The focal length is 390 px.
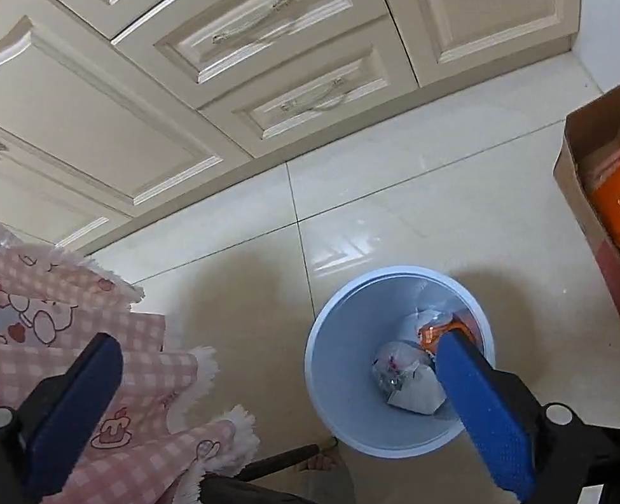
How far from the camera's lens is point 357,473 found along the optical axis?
2.294ft

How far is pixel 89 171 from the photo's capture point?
2.605 ft

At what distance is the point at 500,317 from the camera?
0.675 metres

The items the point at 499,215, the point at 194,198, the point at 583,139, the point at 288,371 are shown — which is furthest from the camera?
the point at 194,198

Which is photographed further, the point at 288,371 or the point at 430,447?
the point at 288,371

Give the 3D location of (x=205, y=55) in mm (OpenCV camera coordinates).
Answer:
(-170, -327, 579)

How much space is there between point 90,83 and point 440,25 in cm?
63.7

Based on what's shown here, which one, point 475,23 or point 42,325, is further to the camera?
point 475,23

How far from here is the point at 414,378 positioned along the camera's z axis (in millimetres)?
644

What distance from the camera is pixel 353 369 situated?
0.615 m

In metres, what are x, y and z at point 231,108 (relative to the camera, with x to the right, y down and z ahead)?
(-0.151, -0.278, 0.718)

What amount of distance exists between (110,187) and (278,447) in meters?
0.730

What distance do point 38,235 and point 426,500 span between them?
4.075 ft

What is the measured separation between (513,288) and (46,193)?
1.083 meters

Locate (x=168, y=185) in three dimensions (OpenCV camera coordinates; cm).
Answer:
(-34.8, -16.3, 91.9)

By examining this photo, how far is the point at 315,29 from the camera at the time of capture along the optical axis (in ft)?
1.883

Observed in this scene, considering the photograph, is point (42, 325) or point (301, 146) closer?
point (42, 325)

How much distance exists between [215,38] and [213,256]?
572 millimetres

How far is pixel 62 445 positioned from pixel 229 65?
0.662 meters

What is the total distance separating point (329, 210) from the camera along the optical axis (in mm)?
882

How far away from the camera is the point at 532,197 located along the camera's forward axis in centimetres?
69.7

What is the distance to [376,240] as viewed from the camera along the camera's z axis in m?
0.820

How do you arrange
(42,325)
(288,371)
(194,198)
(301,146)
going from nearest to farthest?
(42,325) → (288,371) → (301,146) → (194,198)
